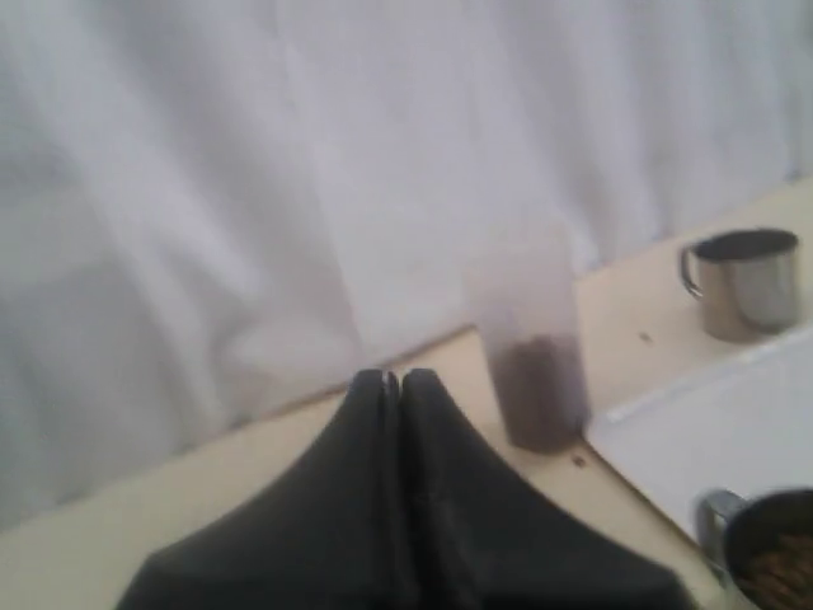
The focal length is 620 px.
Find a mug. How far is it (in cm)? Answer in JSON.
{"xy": [746, 286], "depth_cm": 52.2}
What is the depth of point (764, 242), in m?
0.55
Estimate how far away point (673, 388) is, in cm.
51.3
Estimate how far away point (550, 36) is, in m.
0.69
